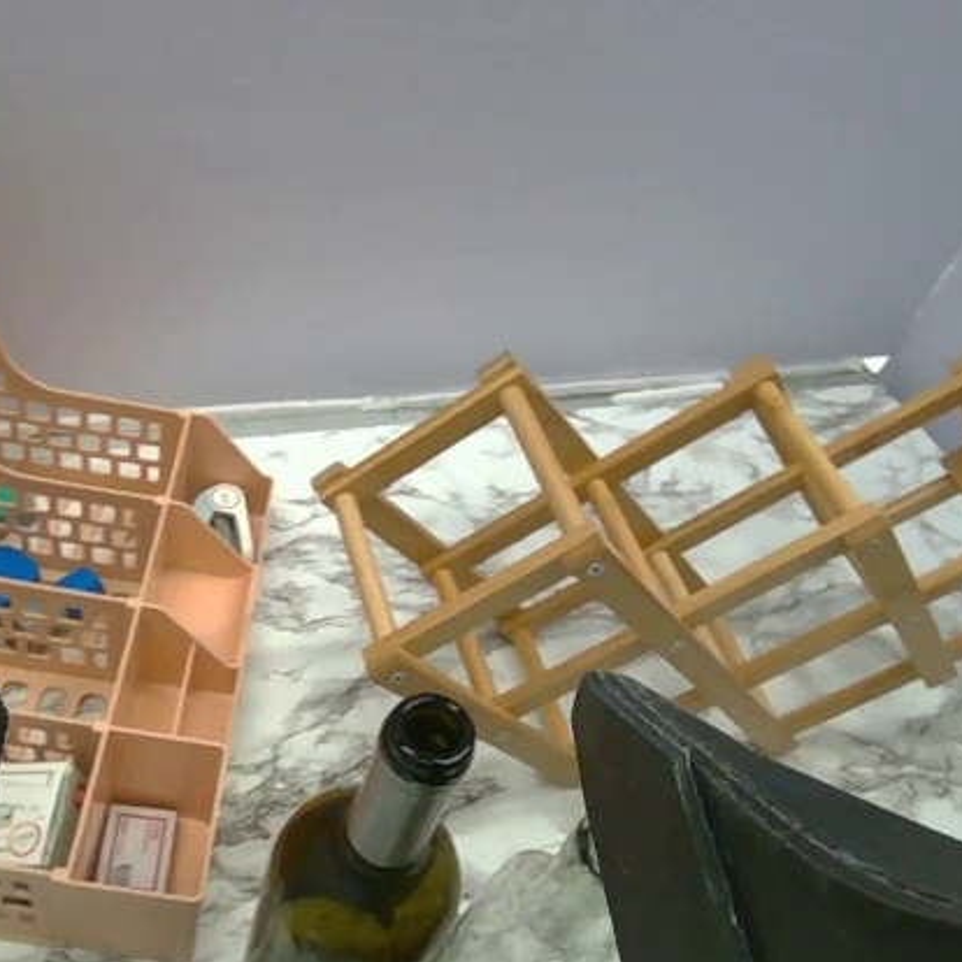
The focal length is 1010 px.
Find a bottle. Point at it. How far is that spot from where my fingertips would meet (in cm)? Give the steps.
Where the fingertips would meet: pixel (285, 697), depth ≈ 14.9 cm
Bottle: pixel (363, 881), depth ≈ 34.9 cm
Ahead = object depth - fingertip depth = 34.9 - 14.9 = 20.0 cm
Right of the fingertips ≈ 1.7 cm
Down from the fingertips ≈ 8.9 cm
Total distance = √(ahead² + right² + down²) = √(20.0² + 1.7² + 8.9²) = 22.0 cm
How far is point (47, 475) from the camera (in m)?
0.701
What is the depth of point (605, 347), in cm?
88.9
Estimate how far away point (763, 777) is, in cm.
10.2
